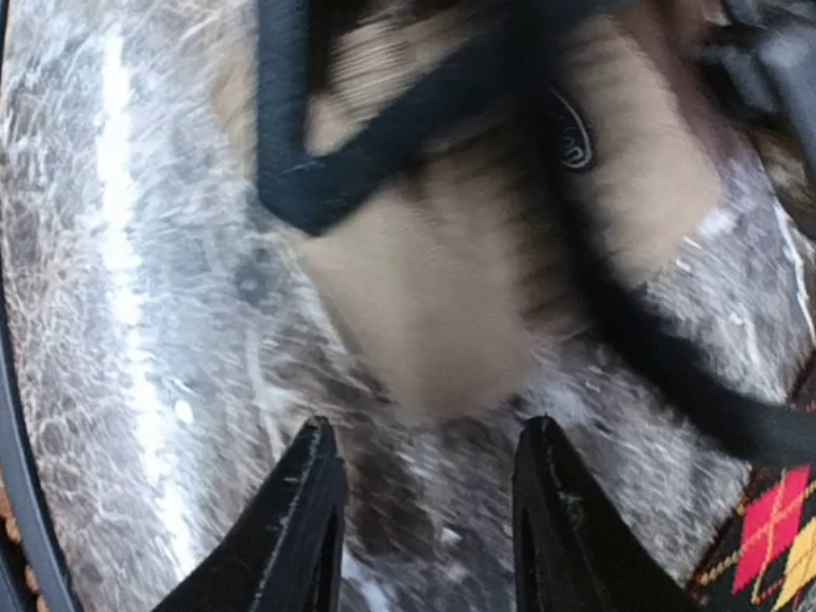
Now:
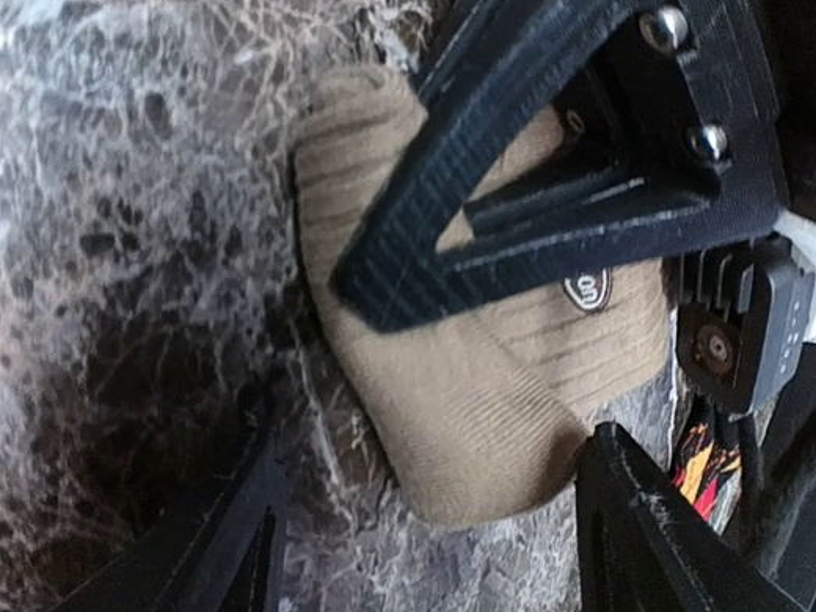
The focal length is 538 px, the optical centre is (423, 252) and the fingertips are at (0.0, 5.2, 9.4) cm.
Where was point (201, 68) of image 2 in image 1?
[164, 47]
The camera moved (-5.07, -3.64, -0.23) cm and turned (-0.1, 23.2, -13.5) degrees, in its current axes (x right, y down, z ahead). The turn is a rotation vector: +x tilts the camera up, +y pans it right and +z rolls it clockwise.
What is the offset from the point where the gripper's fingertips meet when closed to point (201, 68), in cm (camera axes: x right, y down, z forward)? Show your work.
In image 1: (164, 47)
Lens distortion: too large to triangulate
Estimated depth ≈ 8.5 cm
Right of the camera ≈ -3.9 cm
Down from the camera ≈ -3.2 cm
From the fingertips = (right, down, depth) − fingertips = (-3.9, -3.2, 8.5) − (0.0, 5.2, 9.4) = (-3.9, -8.4, -0.9) cm
Would closing now pinch that exact spot? no
